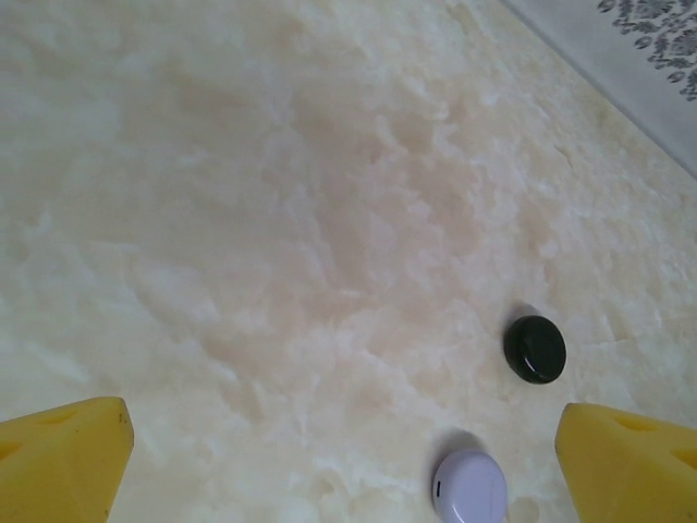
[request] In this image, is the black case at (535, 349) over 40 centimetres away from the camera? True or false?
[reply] False
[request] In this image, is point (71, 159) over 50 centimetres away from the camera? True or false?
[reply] False
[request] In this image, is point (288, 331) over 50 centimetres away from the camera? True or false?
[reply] False
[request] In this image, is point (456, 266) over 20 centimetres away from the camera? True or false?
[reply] True
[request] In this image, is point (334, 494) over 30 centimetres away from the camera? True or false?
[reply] False
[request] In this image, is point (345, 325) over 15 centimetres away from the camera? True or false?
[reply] True
